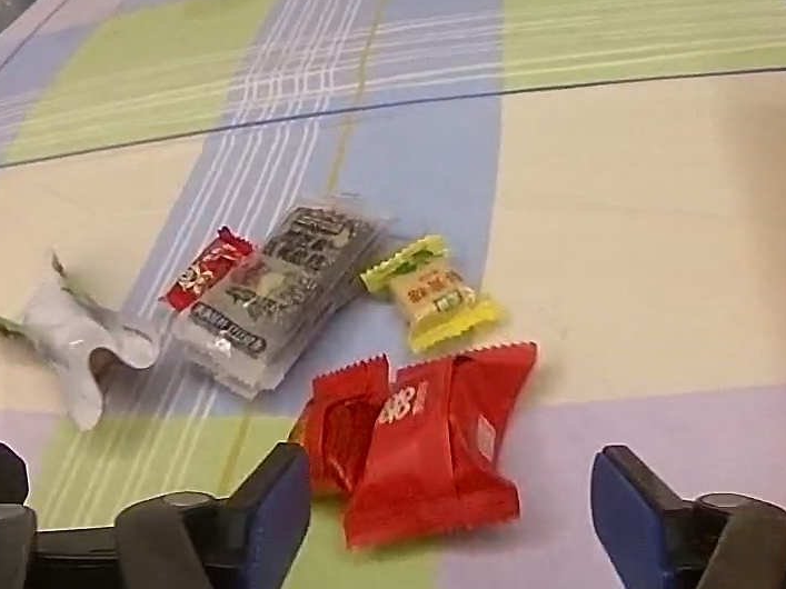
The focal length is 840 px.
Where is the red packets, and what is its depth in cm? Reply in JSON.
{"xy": [424, 435], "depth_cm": 21.5}
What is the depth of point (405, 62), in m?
0.408
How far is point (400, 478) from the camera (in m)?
0.212
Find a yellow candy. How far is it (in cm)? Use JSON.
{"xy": [435, 296], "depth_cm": 27.1}
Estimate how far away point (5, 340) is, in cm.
31.9
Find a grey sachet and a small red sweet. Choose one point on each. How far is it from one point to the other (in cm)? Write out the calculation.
Grey sachet: pixel (285, 296), depth ≈ 27.3 cm
Small red sweet: pixel (206, 267), depth ≈ 29.7 cm
Offset across the image ≈ 3.6 cm
Depth offset = 29.7 - 27.3 = 2.4 cm
Distance = √(offset across the image² + depth offset²) = √(3.6² + 2.4²) = 4.3 cm
